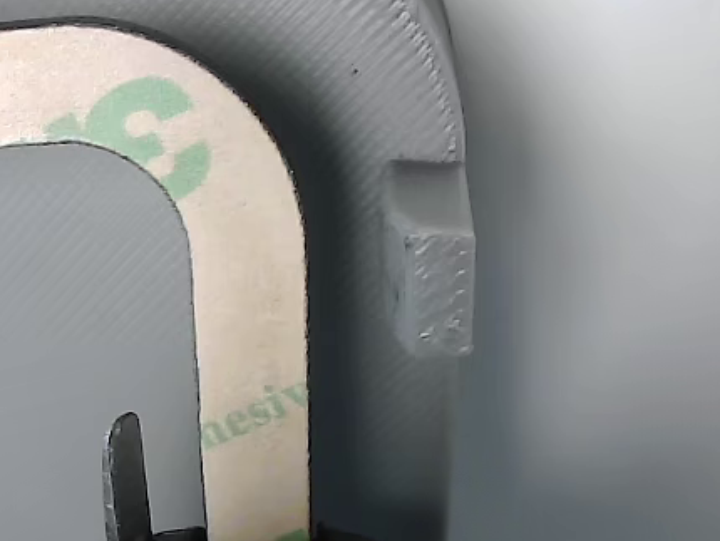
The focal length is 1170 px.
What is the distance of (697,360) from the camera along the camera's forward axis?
188 millimetres

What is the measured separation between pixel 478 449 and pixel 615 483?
0.026 meters

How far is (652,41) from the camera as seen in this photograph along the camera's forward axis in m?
0.168

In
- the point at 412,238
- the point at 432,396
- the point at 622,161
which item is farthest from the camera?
the point at 622,161

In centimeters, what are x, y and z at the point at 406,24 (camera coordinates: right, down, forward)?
(0.5, -2.5, 11.7)

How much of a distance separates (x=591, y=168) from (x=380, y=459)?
65 mm

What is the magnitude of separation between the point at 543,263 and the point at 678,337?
2.7 centimetres

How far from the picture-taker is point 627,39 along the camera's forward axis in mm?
168

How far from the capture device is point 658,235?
0.180 m

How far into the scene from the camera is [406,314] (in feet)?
0.348

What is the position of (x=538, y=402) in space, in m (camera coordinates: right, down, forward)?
(0.030, 0.022, 0.193)

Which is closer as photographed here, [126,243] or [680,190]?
[126,243]

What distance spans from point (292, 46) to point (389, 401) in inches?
1.68

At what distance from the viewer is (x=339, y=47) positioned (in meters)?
0.118

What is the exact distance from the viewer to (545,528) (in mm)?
203

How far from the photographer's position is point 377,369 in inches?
5.18

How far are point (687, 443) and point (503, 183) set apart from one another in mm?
59

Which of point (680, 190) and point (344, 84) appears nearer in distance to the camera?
point (344, 84)

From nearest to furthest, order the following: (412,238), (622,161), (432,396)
1. (412,238)
2. (432,396)
3. (622,161)

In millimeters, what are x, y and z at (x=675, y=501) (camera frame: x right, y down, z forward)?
(58, 41, 200)

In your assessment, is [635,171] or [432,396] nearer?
[432,396]

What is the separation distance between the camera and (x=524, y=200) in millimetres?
179
